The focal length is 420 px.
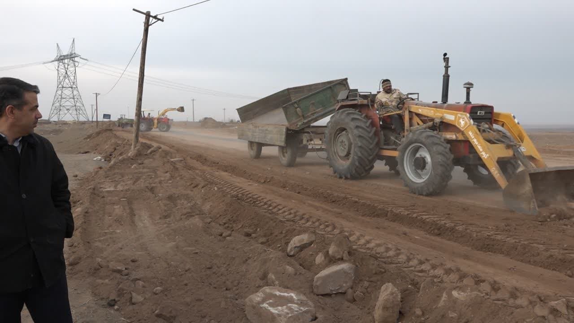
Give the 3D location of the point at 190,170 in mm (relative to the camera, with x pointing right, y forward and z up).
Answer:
(-2381, 10305, -216)

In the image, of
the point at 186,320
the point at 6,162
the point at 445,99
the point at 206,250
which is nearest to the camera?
the point at 6,162

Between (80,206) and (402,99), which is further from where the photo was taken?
(402,99)

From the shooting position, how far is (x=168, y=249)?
16.0ft

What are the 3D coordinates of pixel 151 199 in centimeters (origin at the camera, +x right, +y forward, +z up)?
(-238, 731, -67)

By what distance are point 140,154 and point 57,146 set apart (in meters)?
14.3

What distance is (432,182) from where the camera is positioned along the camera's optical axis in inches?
270

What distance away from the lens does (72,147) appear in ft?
74.4

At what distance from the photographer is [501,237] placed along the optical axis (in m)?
4.79

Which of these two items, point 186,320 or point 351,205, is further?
point 351,205

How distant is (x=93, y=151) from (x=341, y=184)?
1437 cm

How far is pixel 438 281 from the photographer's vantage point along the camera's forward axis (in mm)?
3656

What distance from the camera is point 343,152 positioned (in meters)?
9.20

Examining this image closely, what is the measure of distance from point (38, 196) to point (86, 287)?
6.59 ft

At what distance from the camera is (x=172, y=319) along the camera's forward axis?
3393mm

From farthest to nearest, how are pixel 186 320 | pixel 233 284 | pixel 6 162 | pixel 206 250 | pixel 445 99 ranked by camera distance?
pixel 445 99 → pixel 206 250 → pixel 233 284 → pixel 186 320 → pixel 6 162

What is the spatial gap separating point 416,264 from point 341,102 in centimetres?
630

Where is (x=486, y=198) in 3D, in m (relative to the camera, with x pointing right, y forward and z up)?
(3.33, 6.96, -0.61)

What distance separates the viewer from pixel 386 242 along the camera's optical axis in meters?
4.68

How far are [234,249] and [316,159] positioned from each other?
28.0ft

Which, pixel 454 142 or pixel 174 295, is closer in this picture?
pixel 174 295

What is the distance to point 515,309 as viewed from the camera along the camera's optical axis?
2.96 metres

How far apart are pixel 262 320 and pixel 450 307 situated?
142 cm
